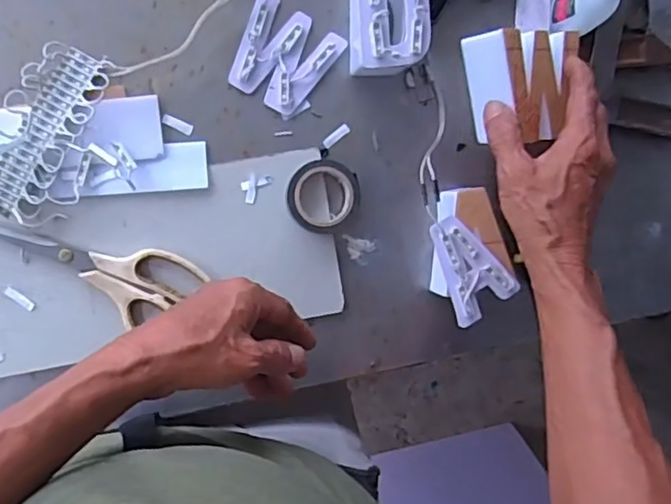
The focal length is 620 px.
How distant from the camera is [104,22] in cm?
48.5

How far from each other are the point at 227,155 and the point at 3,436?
27.3cm

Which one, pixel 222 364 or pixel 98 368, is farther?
pixel 222 364

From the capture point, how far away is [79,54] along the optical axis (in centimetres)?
47.6

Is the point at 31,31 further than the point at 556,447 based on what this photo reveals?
Yes

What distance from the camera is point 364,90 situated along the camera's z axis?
525 mm

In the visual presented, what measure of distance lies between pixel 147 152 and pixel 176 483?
0.269m

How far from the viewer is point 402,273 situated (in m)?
0.545

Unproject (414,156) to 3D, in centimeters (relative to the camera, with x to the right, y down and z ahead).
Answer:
(6.7, -8.1, 53.4)

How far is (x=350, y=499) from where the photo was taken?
43.5cm

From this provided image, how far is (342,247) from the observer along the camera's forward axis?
1.735ft

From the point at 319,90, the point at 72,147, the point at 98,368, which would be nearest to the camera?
the point at 98,368

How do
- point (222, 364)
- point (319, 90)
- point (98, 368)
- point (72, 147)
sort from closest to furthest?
point (98, 368) < point (222, 364) < point (72, 147) < point (319, 90)

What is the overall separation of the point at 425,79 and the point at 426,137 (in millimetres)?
49

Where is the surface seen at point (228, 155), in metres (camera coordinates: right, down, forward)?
(-0.089, -0.080, 0.508)

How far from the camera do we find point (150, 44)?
494mm

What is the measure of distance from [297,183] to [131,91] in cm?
15.4

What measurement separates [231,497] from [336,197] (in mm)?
273

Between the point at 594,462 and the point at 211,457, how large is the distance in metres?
0.227

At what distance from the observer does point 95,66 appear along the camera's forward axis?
18.90 inches

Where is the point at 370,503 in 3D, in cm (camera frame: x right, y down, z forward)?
(2.4, 17.9, 45.2)

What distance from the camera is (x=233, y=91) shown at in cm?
50.5

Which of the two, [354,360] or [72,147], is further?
[354,360]
